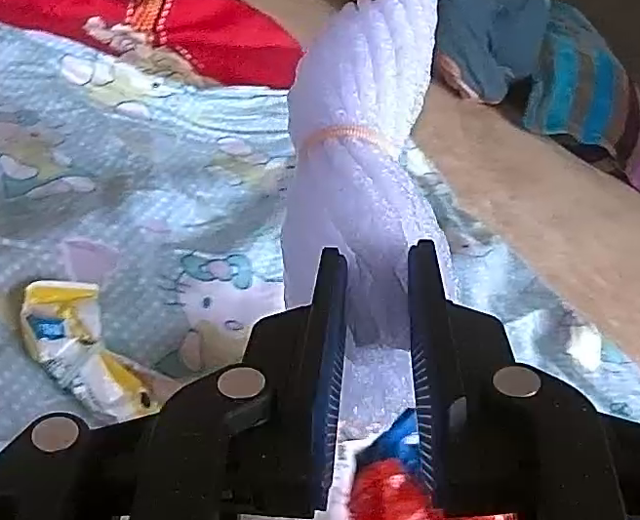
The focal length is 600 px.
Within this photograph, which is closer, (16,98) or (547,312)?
(16,98)

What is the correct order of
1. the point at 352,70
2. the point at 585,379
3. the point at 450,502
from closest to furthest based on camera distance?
the point at 450,502, the point at 352,70, the point at 585,379

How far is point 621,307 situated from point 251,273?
1.603 feet

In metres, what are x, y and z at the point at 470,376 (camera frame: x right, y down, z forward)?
(0.022, 0.018, 0.088)

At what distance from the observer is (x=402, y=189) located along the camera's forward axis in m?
0.138

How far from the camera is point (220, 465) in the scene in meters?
0.071

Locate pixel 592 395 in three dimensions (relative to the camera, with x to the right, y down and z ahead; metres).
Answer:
(0.212, 0.118, 0.440)

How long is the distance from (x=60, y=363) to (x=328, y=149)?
183 millimetres

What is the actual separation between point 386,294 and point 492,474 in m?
0.059

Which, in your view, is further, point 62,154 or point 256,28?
point 256,28

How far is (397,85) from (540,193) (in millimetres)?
764

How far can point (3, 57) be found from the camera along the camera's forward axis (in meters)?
0.400

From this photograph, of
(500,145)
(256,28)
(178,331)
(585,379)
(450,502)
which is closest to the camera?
(450,502)

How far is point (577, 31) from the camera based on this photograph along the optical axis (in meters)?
1.174

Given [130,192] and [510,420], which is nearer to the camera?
[510,420]

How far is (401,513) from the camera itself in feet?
0.809

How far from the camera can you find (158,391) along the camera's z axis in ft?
0.928

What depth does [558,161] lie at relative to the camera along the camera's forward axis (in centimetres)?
103.8

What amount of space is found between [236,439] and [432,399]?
28 millimetres

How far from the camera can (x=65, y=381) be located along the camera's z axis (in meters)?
0.263

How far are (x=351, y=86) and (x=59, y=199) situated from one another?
0.240 m

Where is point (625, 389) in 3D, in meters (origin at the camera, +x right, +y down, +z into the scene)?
(0.264, 0.127, 0.478)

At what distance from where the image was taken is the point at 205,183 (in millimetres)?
440
